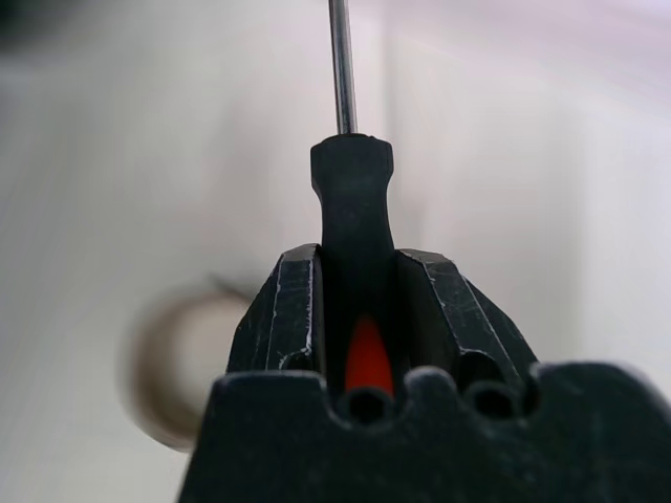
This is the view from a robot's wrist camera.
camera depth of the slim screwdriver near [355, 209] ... 10.0 cm
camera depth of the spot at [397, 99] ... 15.6 cm
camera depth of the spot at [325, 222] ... 10.1 cm
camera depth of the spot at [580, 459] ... 4.6 cm
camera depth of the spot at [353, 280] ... 9.5 cm
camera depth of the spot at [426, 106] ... 15.7 cm
